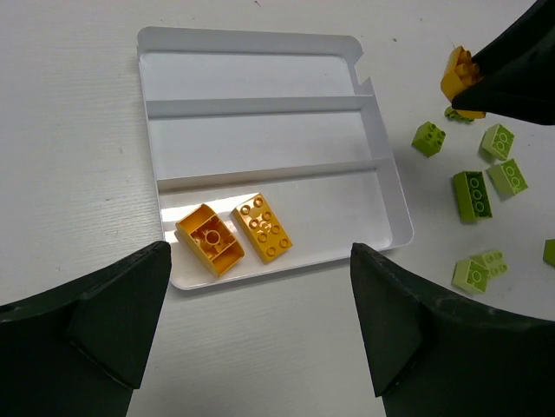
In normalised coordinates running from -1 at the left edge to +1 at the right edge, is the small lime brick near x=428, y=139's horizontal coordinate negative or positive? positive
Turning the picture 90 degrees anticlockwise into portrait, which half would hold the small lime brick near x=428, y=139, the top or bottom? top
